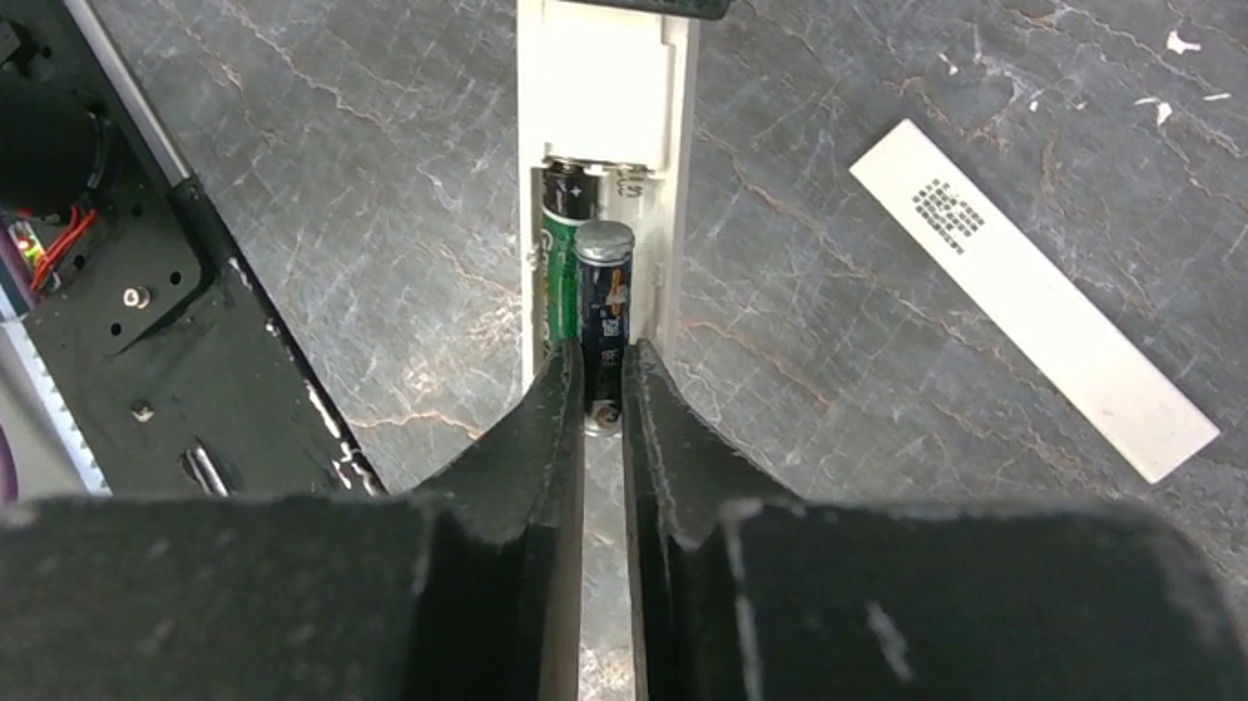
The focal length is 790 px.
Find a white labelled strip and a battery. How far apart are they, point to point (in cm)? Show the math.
White labelled strip: pixel (1066, 336), depth ~ 27.7 cm
Battery: pixel (604, 240), depth ~ 14.0 cm
Difference across the image ~ 16.4 cm
Depth difference = 27.7 - 14.0 = 13.7 cm
Distance = sqrt(difference across the image**2 + depth difference**2) = sqrt(16.4**2 + 13.7**2) = 21.4 cm
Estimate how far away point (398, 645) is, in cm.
3.6
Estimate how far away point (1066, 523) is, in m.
0.034
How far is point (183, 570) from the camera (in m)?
0.032
